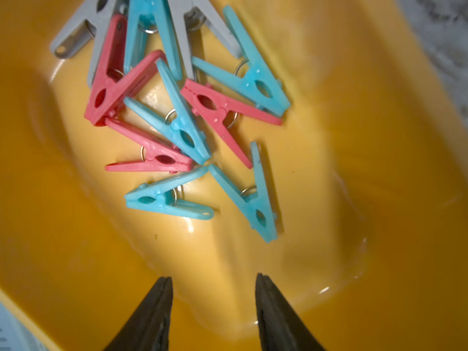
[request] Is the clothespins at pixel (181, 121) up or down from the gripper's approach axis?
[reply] up
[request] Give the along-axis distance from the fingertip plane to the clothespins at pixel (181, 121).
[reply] 4.6 cm
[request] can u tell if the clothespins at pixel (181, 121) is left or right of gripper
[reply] left
